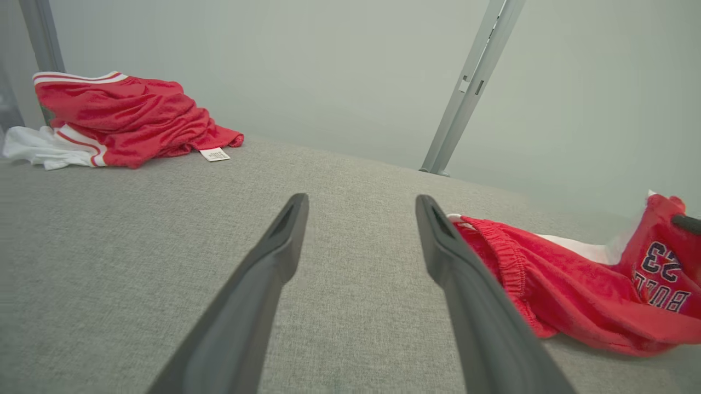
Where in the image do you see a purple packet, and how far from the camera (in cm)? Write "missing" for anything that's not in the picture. missing
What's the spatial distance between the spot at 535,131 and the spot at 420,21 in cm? 43.1 cm.
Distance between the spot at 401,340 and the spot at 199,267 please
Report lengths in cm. 16.2 cm.
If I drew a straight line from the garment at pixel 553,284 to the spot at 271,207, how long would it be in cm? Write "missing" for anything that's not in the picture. 26.4 cm.
